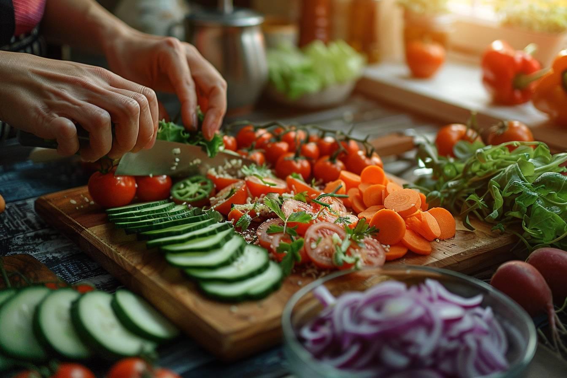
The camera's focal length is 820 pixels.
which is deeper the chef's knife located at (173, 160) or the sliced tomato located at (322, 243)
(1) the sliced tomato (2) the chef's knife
2
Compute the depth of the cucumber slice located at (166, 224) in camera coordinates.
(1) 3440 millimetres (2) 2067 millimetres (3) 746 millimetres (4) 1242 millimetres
3
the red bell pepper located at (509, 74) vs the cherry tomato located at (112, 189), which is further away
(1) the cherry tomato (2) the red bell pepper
2
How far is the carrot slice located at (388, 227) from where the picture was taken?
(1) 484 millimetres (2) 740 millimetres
2
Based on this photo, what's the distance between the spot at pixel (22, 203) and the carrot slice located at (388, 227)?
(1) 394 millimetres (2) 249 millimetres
1
